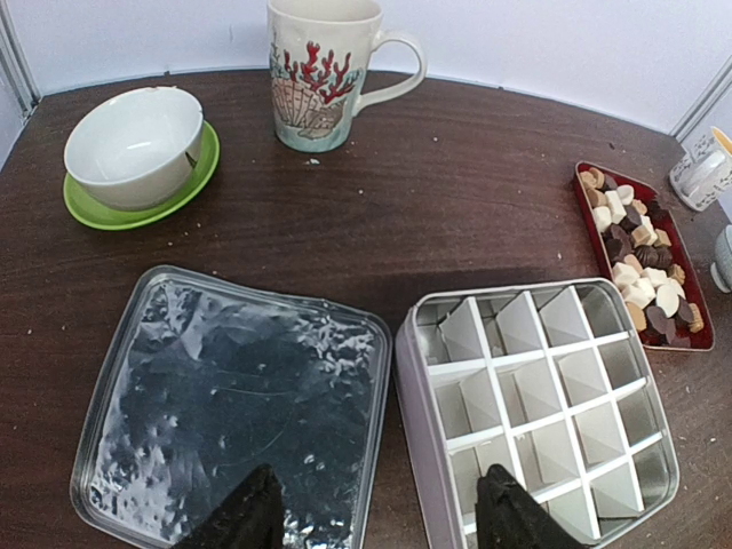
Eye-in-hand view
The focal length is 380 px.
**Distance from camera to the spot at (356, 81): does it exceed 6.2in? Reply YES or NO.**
YES

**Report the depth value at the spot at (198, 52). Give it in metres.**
0.396m

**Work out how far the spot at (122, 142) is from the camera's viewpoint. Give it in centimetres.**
27.1cm

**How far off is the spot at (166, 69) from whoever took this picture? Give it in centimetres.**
40.3cm

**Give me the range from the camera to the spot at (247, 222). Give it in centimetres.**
29.8cm

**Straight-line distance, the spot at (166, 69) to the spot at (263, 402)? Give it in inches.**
17.7in

